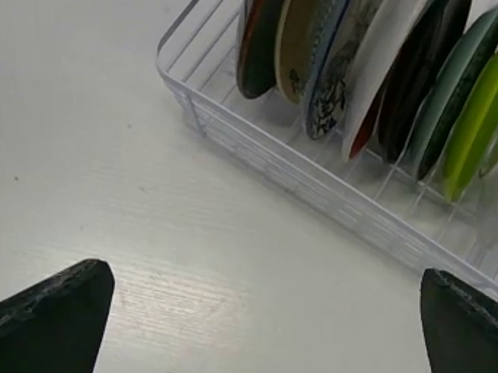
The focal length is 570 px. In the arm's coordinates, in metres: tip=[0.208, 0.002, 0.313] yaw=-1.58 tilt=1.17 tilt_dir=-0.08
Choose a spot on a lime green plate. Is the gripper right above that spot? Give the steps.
Lime green plate: at (497, 83)
Spot straight below the gripper: (212, 345)
Offset right in the image ≈ 0.172 m
Offset up in the image ≈ 0.161 m
Image right, in the arm's axes = (cos(yaw), sin(yaw)) = (cos(-1.58), sin(-1.58)) = (-0.009, -1.000)
Image up, in the arm's axes = (-sin(yaw), cos(yaw)) = (1.000, -0.009)
Move = offset right * image right + offset up * image up = 0.172 * (-0.009, -1.000) + 0.161 * (1.000, -0.009) = (0.159, -0.173) m
Goal = tip + move = (0.208, 0.002) + (0.159, -0.173) = (0.367, -0.171) m
Length of the move = sqrt(0.159^2 + (-0.173)^2) = 0.235 m
Lined up (within 0.02 m)? 0.235 >= 0.02, so no
